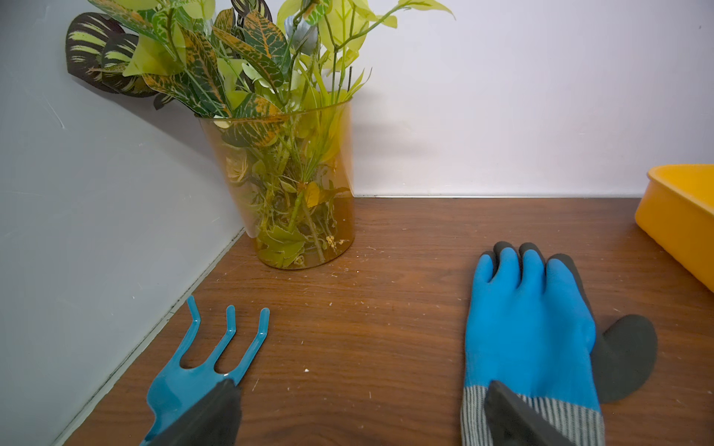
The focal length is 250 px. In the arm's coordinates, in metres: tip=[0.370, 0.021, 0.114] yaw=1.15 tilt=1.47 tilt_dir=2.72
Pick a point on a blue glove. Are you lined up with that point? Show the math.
Blue glove: at (529, 328)
Spot straight below the gripper: below the picture
Error right in the picture ≈ 0.142 m
Error up in the picture ≈ 0.087 m
Picture right, in the arm's axes = (cos(yaw), sin(yaw)) = (cos(1.15), sin(1.15)) = (0.408, 0.913)
Picture up, in the arm's axes = (-sin(yaw), cos(yaw)) = (-0.913, 0.408)
Move = error right × picture right + error up × picture up = 0.142 × (0.408, 0.913) + 0.087 × (-0.913, 0.408) = (-0.021, 0.165) m
Goal = tip + move = (0.370, 0.021) + (-0.021, 0.165) = (0.349, 0.186) m
Length of the move = √((-0.021)² + 0.165²) = 0.166 m
Lined up (within 0.02 m)? 0.166 ≥ 0.02, so no
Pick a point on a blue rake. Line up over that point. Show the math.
Blue rake: at (181, 382)
Spot straight below the gripper: below the picture
Error right in the picture ≈ -0.152 m
Error up in the picture ≈ 0.062 m
Picture right, in the arm's axes = (cos(yaw), sin(yaw)) = (cos(1.15), sin(1.15)) = (0.408, 0.913)
Picture up, in the arm's axes = (-sin(yaw), cos(yaw)) = (-0.913, 0.408)
Move = error right × picture right + error up × picture up = -0.152 × (0.408, 0.913) + 0.062 × (-0.913, 0.408) = (-0.119, -0.113) m
Goal = tip + move = (0.370, 0.021) + (-0.119, -0.113) = (0.251, -0.092) m
Length of the move = √((-0.119)² + (-0.113)²) = 0.164 m
Lined up to begin with (within 0.02 m)? 0.164 ≥ 0.02, so no
